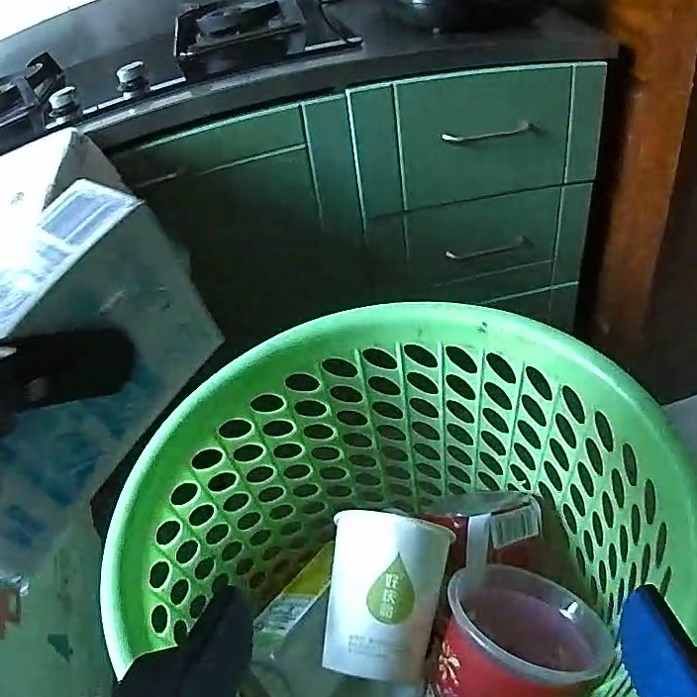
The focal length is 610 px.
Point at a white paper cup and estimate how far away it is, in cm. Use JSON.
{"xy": [386, 578], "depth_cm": 30.4}
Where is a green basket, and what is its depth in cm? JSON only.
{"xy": [392, 404], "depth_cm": 37.1}
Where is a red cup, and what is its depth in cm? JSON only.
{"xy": [524, 646], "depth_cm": 29.4}
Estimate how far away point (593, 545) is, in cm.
34.8
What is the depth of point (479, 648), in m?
0.27
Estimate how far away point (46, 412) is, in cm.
14.4
